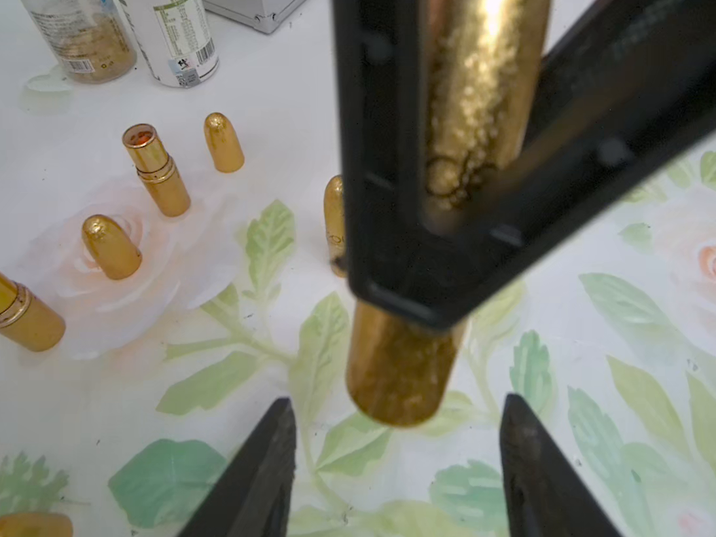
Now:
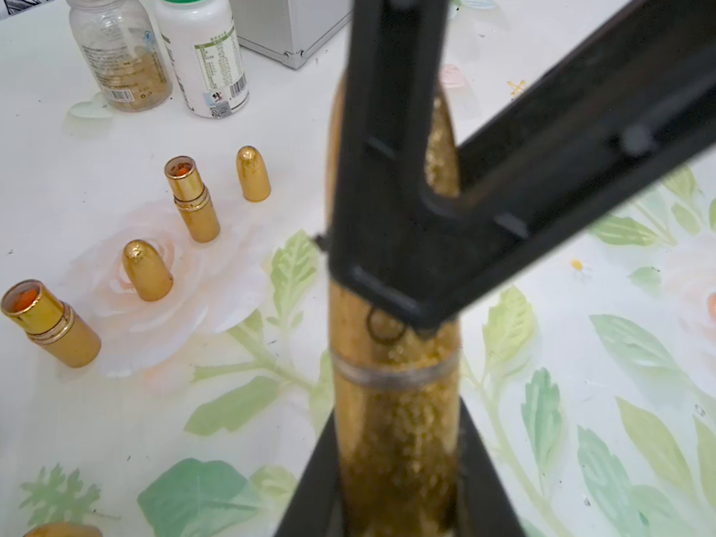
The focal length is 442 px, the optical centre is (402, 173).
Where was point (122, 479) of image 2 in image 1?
[91, 463]
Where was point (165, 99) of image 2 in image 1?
[129, 69]
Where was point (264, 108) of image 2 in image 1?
[236, 76]
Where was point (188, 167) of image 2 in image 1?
[149, 136]
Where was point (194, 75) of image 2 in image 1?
[156, 40]
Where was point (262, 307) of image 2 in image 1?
[237, 280]
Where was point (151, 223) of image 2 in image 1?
[116, 199]
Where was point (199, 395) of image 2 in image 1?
[172, 374]
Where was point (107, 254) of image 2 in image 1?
[70, 232]
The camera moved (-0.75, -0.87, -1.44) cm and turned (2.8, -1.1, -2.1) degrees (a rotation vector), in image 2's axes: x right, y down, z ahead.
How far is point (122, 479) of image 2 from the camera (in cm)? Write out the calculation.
In image 1: (91, 463)
Lens distortion: small, but non-square pixels can throw off triangulation
Depth ≈ 20.8 cm
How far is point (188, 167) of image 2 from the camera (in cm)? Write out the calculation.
In image 1: (149, 136)
Lens distortion: small
Without the rotation = (149, 136) rotated by (-2.8, 1.1, 2.1) degrees = (162, 149)
Parallax in x = 162 − 188 = -26 px
Pixels from centre = 162 − 402 = -240 px
Depth = (focal length × move right − pixels from centre × move ahead) / parallax = (442 × (-0.75) − (-240) × (-1.44)) / (-26) = (-331.5 − 345.6) / (-26) = -677.1 / (-26) = 26.0 cm
